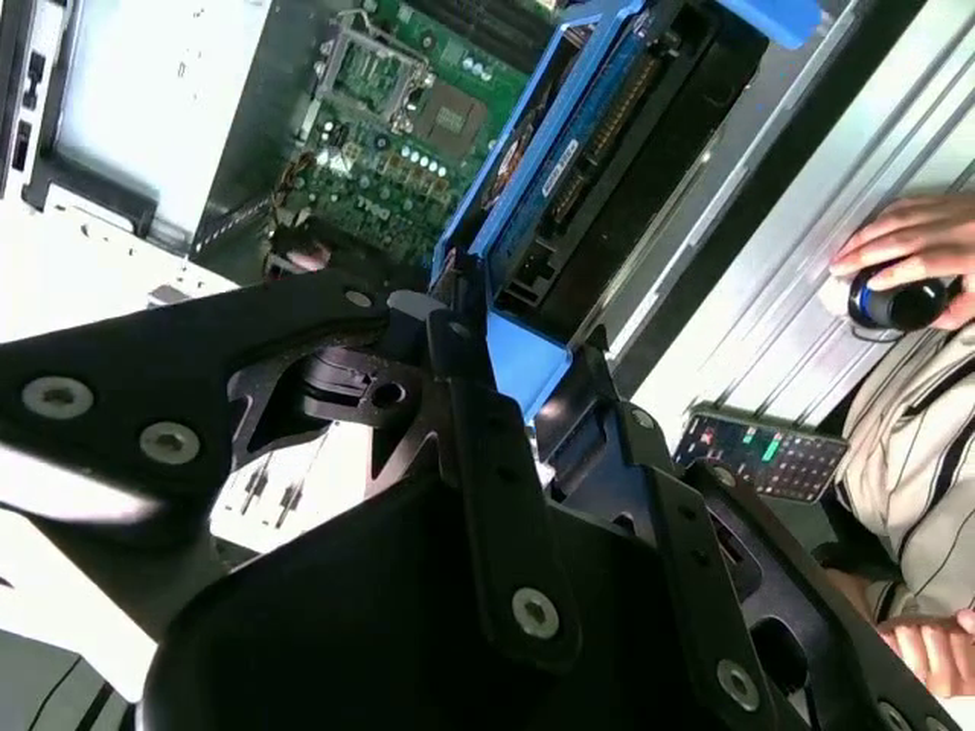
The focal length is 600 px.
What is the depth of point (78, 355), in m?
0.070
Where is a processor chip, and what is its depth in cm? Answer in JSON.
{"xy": [451, 118], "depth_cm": 42.8}
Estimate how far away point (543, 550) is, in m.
0.074
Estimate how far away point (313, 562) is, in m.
0.066
